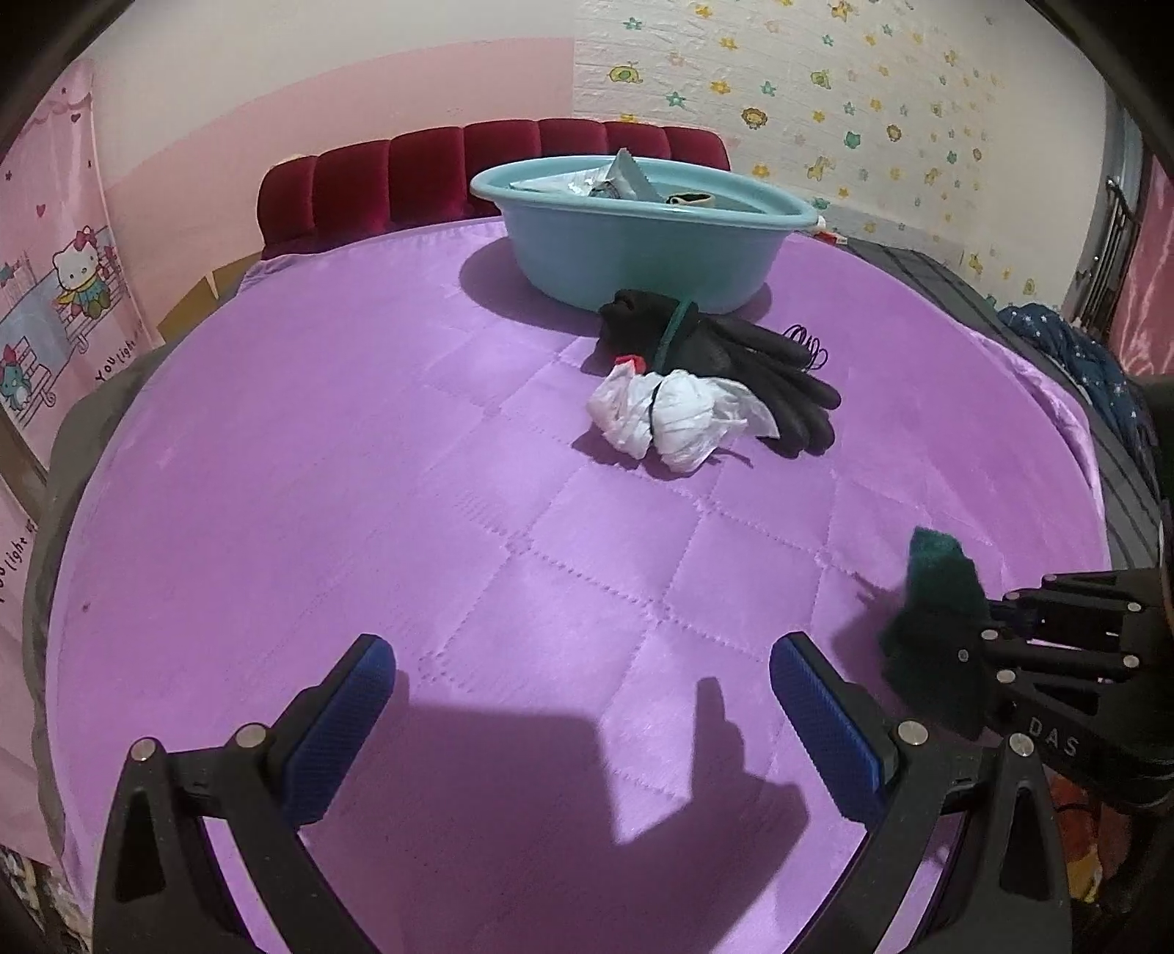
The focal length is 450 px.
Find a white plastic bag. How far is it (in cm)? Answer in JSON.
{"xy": [687, 415], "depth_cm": 18.1}
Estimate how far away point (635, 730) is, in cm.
13.3
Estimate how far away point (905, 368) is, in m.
0.276
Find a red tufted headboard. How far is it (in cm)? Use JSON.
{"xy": [315, 203], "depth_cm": 73.7}
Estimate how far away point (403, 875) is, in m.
0.095
